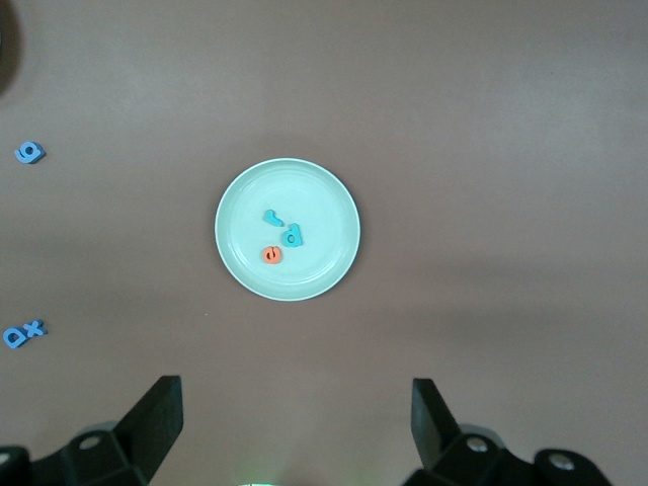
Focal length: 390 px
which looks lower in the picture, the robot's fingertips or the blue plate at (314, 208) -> The robot's fingertips.
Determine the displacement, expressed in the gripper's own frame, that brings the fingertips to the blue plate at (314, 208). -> 0.3 centimeters left, 6.6 centimeters up and 39.6 centimeters forward.
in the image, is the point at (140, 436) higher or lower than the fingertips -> Lower.
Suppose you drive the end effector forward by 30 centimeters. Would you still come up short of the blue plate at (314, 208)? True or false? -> True.
